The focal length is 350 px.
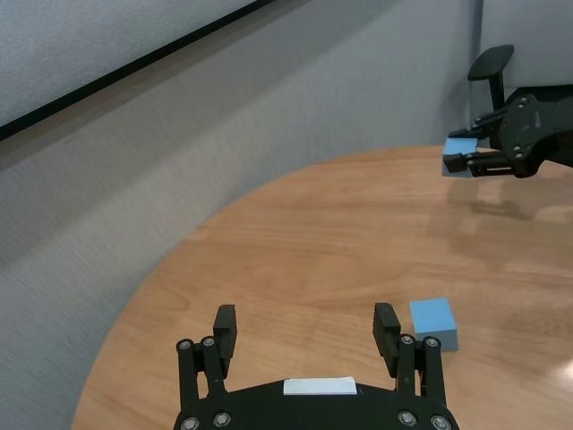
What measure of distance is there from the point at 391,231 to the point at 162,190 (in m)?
0.324

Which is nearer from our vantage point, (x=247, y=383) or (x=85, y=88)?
(x=247, y=383)

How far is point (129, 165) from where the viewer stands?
47.0cm

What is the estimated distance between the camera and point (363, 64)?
0.785 meters

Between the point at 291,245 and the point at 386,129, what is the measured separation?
59.3 centimetres

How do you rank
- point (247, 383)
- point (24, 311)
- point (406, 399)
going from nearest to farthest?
point (406, 399)
point (247, 383)
point (24, 311)

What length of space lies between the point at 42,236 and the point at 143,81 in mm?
232

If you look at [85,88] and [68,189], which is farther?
[68,189]

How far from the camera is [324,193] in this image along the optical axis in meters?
0.514

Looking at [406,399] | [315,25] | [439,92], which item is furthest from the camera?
[439,92]

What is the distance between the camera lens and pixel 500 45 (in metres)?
1.123

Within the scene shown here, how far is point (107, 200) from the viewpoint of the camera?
1.508ft

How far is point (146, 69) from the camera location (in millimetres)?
460

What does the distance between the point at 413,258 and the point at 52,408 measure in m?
0.499

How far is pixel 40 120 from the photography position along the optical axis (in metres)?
0.368

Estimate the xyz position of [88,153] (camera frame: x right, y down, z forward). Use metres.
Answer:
(-0.240, -0.080, 0.432)

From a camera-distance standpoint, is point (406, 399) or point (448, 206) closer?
point (406, 399)

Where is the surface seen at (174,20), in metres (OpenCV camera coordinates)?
(-0.142, -0.259, 0.456)

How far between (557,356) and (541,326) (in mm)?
24

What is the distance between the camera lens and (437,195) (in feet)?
1.395

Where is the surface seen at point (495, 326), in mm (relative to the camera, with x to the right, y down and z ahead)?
(173, 87, 282)

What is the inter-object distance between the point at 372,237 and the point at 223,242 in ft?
0.703

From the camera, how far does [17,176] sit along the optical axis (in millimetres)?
385
